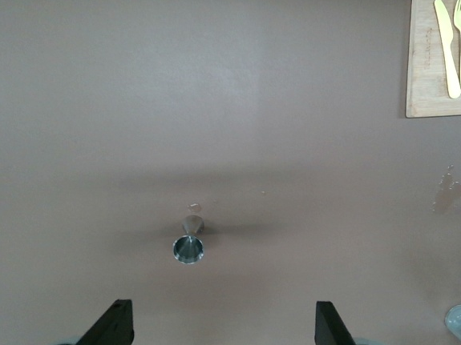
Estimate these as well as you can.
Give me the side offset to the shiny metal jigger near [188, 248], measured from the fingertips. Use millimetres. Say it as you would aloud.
Eighty-two millimetres to the left
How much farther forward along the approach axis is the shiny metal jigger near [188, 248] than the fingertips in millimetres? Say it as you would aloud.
Three hundred thirty-six millimetres
